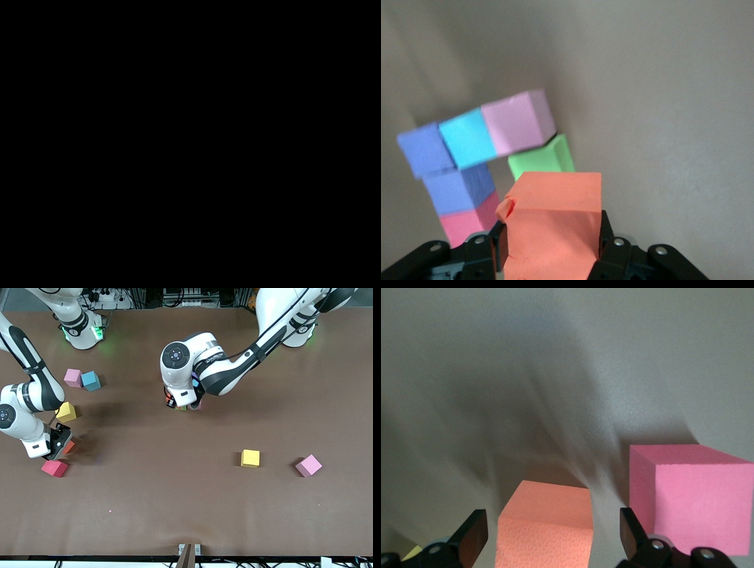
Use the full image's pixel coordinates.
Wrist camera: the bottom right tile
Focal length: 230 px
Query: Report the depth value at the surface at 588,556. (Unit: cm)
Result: In camera coordinates, the surface at 588,556 has a depth of 13.6 centimetres.
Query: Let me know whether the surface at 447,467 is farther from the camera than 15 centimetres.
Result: yes
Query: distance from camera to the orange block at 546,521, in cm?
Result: From where the picture was taken, the orange block at 546,521 is about 13.8 centimetres away.
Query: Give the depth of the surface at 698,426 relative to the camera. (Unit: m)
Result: Looking through the camera, the surface at 698,426 is about 0.185 metres away.
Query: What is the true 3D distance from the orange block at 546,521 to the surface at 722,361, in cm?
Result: As the crow flies, the orange block at 546,521 to the surface at 722,361 is 17.9 centimetres.
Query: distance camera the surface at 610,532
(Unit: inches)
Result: Measured from the camera, the surface at 610,532 is 7.9 inches away.
